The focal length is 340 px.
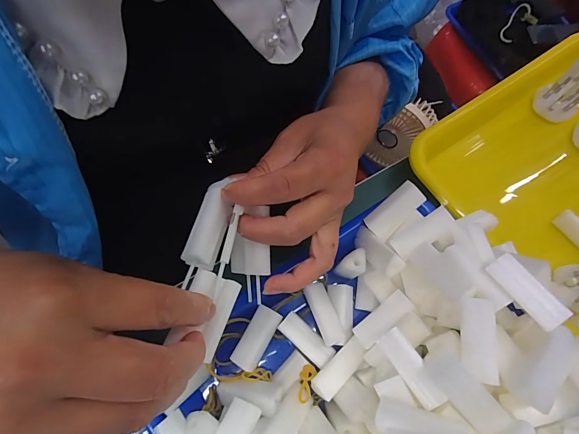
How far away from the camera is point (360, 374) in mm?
238

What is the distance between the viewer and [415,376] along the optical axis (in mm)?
193

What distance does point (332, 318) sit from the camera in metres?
0.26

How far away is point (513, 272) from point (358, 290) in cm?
11.0

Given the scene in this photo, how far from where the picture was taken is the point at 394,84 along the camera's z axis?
1.125 ft

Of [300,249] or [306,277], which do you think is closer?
[306,277]

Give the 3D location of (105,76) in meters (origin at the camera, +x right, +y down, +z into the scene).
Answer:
(-0.107, -0.081, 0.197)

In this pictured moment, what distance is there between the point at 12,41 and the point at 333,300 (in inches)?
9.59

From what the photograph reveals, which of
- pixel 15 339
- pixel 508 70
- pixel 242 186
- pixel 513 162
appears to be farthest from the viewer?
pixel 508 70

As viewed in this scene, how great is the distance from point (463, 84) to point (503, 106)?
0.57m

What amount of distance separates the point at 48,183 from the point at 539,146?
44.1 centimetres

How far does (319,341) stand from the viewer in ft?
0.84

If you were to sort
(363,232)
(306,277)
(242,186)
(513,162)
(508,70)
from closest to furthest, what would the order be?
(242,186)
(306,277)
(363,232)
(513,162)
(508,70)

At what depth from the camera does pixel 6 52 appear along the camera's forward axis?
0.519 feet

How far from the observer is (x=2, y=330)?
115 millimetres

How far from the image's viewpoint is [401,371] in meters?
0.20

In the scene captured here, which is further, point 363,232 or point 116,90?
point 363,232

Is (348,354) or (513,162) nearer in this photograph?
(348,354)

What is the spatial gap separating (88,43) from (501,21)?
0.93 meters

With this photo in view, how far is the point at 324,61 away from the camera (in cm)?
27.4

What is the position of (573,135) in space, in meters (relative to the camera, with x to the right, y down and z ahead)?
(0.269, -0.077, 0.322)

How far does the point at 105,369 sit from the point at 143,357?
0.044ft

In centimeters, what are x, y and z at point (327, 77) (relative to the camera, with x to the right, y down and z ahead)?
(3.1, -11.4, 27.8)
